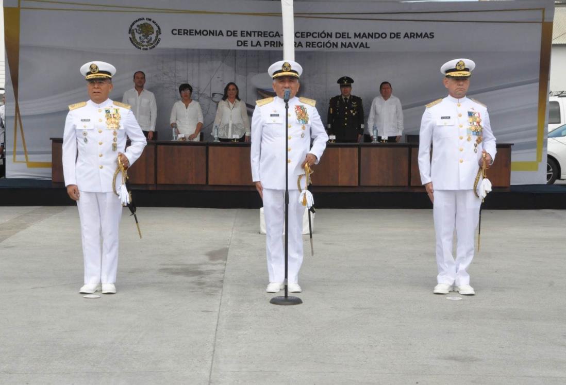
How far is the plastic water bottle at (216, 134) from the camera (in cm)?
1416.4
